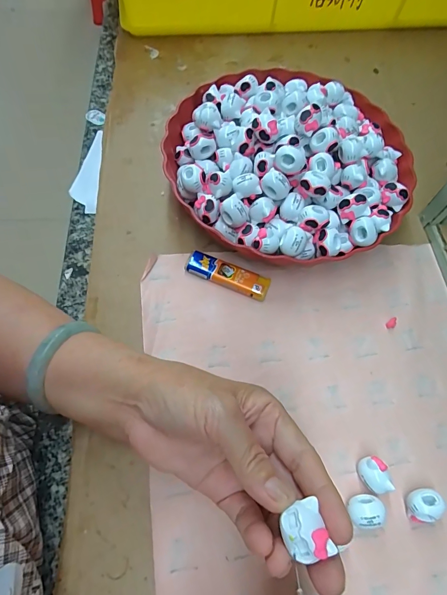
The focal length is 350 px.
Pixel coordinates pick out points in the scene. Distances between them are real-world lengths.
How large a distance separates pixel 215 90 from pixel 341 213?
195mm

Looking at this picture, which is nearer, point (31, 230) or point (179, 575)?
point (179, 575)

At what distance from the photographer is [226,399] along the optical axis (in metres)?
0.196

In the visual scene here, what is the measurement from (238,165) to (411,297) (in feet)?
0.684

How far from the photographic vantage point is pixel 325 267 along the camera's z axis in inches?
13.81

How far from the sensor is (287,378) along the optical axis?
0.992ft

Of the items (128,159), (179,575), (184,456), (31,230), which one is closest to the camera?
(184,456)

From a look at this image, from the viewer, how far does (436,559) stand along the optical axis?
25.6 centimetres

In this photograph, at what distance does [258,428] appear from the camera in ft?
0.693

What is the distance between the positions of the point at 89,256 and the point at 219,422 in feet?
0.751

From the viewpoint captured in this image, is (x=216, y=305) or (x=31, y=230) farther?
(x=31, y=230)

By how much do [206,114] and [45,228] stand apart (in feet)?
3.837

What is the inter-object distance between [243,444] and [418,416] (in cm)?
19.1

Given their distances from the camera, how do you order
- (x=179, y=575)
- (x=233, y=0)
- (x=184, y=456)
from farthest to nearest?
(x=233, y=0) > (x=179, y=575) > (x=184, y=456)

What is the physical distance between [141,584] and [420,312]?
0.317 m

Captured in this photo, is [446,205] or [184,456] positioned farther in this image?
[446,205]

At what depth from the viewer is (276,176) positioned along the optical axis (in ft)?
0.994

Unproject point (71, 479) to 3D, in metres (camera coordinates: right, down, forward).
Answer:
(-0.113, 0.135, 0.263)

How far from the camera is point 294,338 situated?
1.050 ft

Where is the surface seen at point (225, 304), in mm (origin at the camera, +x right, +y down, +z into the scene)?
(2, 7, 329)

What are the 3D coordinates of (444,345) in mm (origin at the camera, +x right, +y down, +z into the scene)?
(203, 44, 325)

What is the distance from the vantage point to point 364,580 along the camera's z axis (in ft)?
0.812

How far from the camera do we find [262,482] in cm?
18.0
